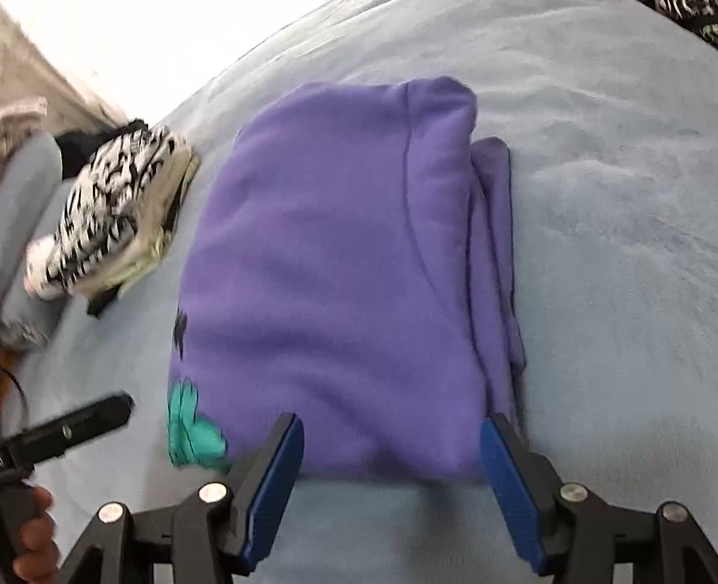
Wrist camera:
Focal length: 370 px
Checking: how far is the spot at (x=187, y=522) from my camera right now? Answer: 0.06 meters
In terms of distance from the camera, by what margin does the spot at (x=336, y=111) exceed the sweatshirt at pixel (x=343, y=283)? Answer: 0.05 meters
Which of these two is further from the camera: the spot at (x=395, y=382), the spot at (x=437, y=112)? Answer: The spot at (x=437, y=112)
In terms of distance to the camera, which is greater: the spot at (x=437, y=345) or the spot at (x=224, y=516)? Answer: The spot at (x=437, y=345)
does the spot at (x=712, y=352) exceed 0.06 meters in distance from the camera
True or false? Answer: True
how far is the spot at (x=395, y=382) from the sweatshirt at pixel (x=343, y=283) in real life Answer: 0.06 meters
